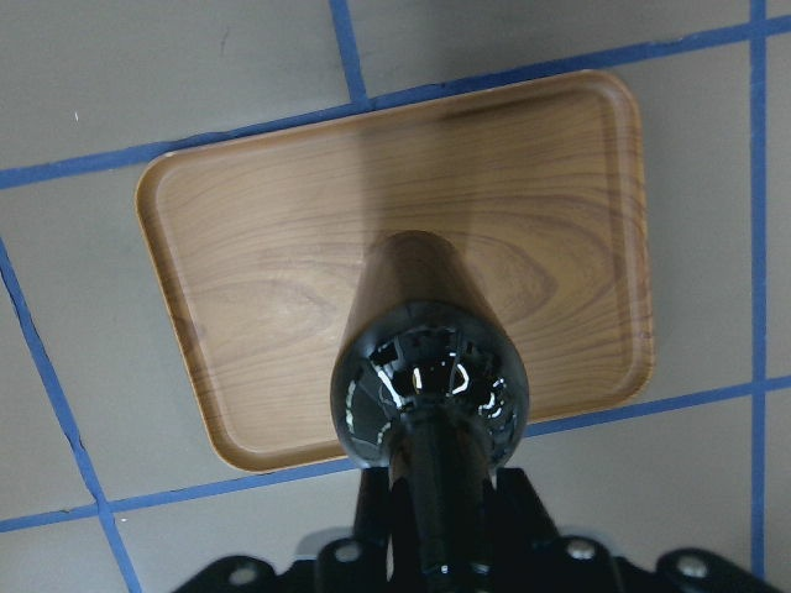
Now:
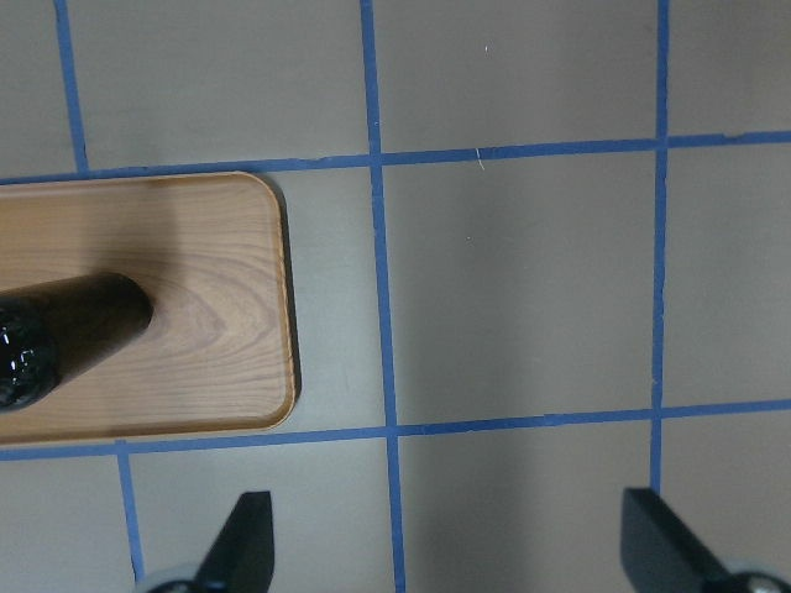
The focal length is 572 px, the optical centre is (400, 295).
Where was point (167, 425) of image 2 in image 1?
hidden
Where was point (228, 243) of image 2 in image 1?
[559, 175]
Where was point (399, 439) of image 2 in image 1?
[767, 395]
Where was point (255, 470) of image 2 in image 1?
[591, 452]
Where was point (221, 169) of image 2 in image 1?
[548, 72]
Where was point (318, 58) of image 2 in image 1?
out of view
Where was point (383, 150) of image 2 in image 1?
[769, 13]
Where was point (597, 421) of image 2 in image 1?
out of view
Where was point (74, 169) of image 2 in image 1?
[348, 99]
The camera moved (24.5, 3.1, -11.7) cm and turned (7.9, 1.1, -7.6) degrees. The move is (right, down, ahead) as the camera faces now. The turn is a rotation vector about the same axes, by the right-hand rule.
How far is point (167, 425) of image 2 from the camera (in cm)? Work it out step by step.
Same point in image 1: hidden, so can't triangulate
Estimated depth: about 50.9 cm
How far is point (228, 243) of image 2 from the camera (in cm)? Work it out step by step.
Same point in image 1: (559, 175)
Lens distortion: small
Without the rotation = (559, 175) rotated by (-7.9, -1.1, 7.6) degrees = (554, 276)
Shift in x = 554 - 228 = 326 px
Pixels from centre = 554 - 400 = 154 px
Depth = (focal length * move right - pixels from centre * move ahead) / shift = (572 * 24.5 - 154 * (-11.7)) / 326 = (14014 - (-1801.8)) / 326 = 15815.8 / 326 = 48.5 cm
